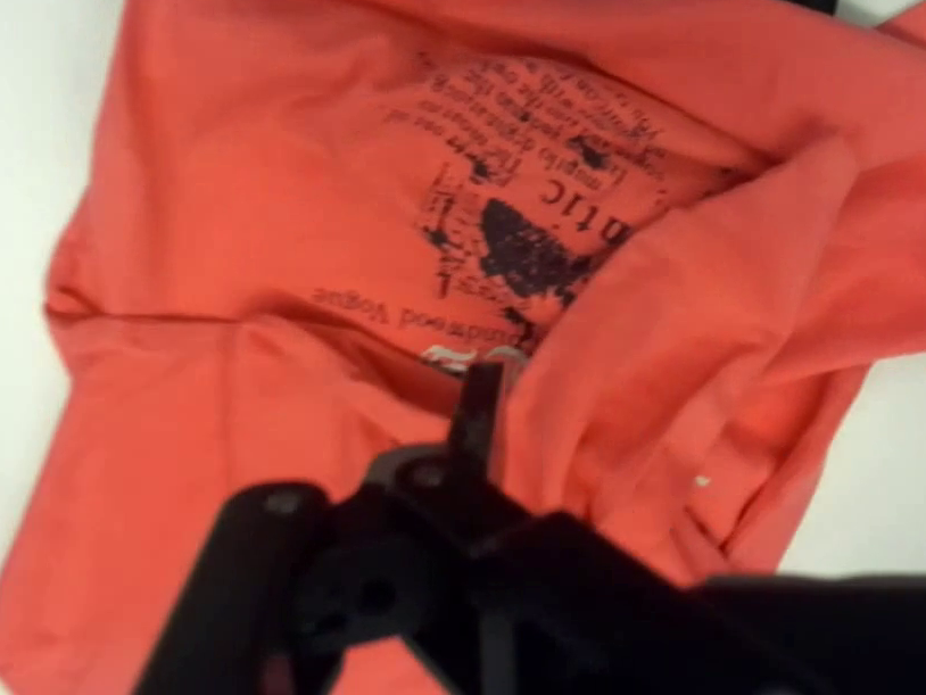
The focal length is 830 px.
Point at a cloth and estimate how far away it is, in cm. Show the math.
Location: (471, 147)
Opposite edges: (55, 253), (863, 376)
Size in the image = √((863 - 55)² + (376 - 253)²) = 817 px
True size ≈ 33.7 cm
Distance = focal length × true size / size in the image = 830 × 33.7 / 817 = 34.2 cm
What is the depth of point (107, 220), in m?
0.318
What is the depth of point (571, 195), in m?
0.321
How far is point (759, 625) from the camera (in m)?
0.083
